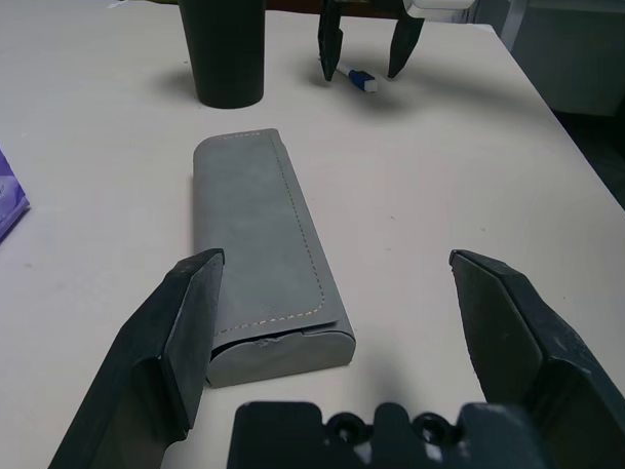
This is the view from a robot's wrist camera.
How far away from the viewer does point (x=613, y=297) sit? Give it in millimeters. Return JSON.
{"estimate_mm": 197}
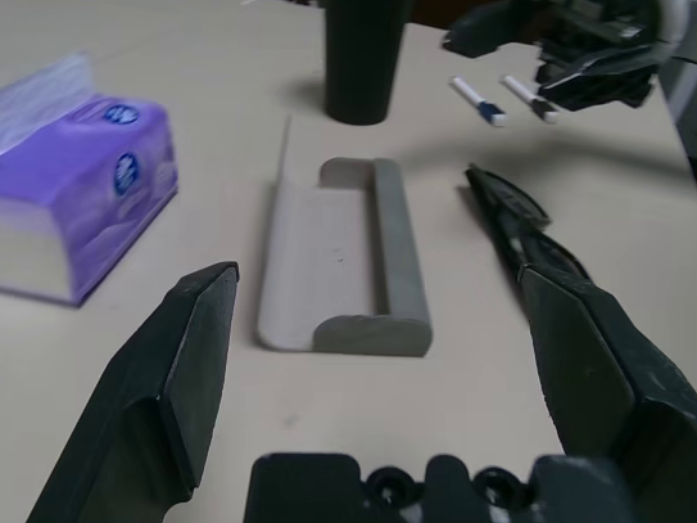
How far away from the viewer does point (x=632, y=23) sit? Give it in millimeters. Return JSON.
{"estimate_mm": 291}
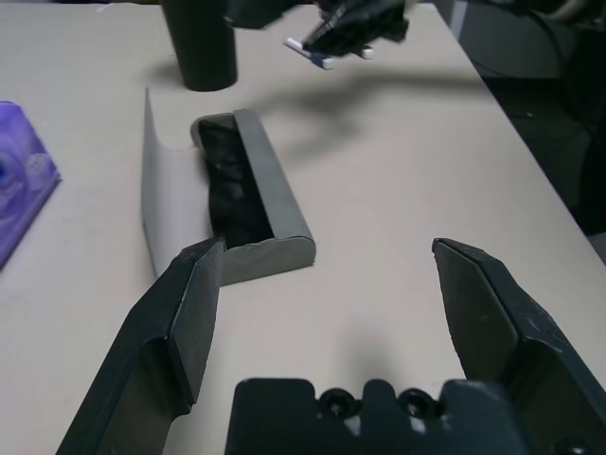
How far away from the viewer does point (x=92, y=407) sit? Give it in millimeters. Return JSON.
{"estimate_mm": 63}
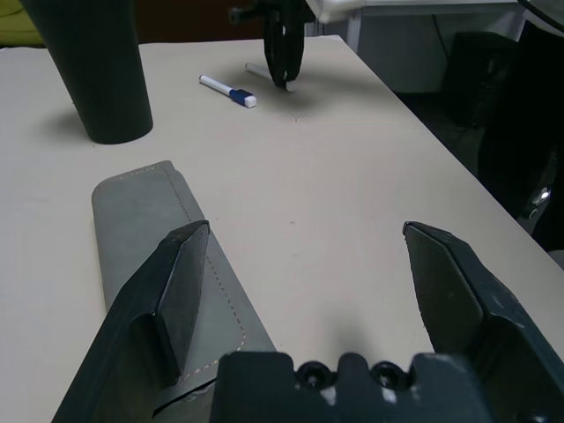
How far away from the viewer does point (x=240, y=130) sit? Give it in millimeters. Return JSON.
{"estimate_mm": 332}
